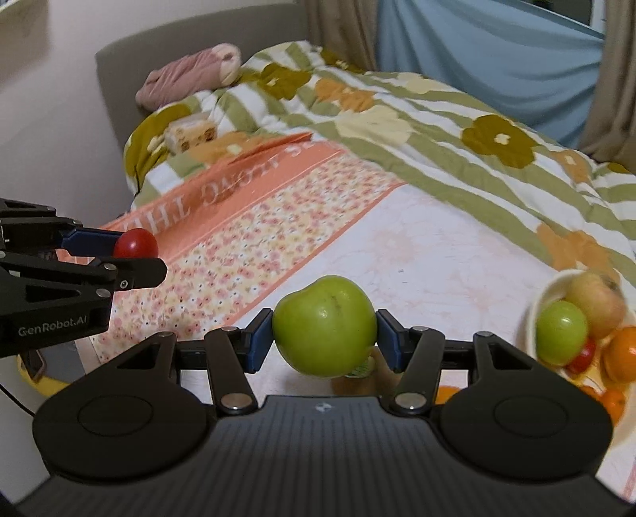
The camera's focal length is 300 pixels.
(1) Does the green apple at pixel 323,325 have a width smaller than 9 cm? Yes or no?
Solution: yes
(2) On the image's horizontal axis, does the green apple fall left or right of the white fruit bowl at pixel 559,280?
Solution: left
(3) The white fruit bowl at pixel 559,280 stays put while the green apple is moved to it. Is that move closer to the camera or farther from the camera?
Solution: farther
